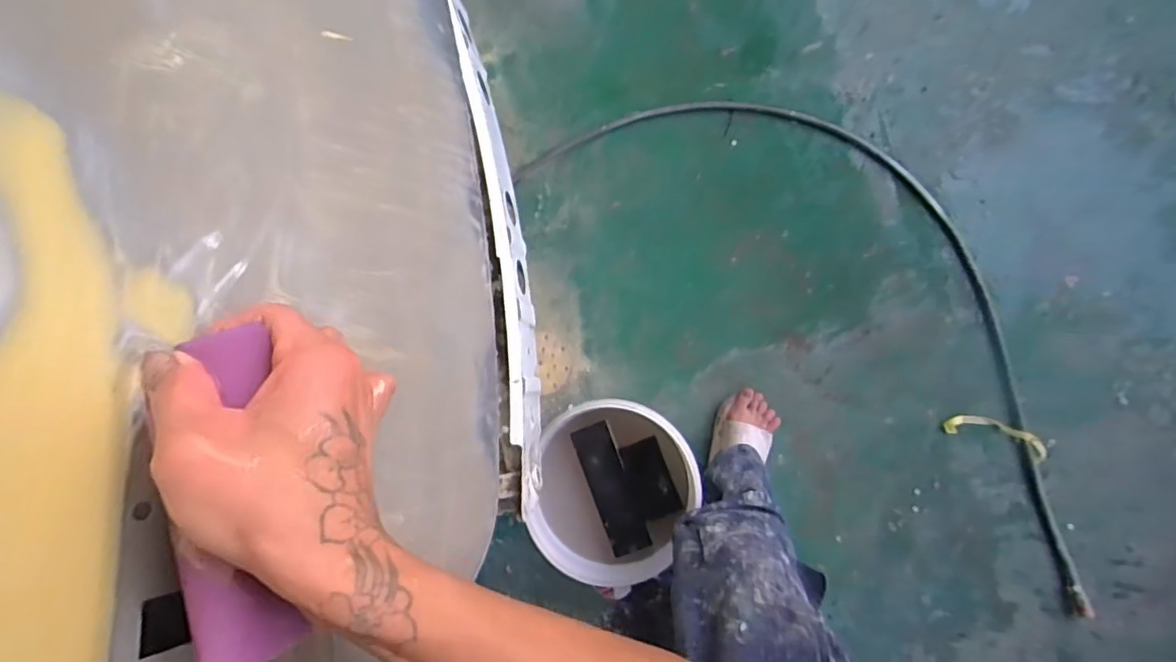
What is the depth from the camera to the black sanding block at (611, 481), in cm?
102.9
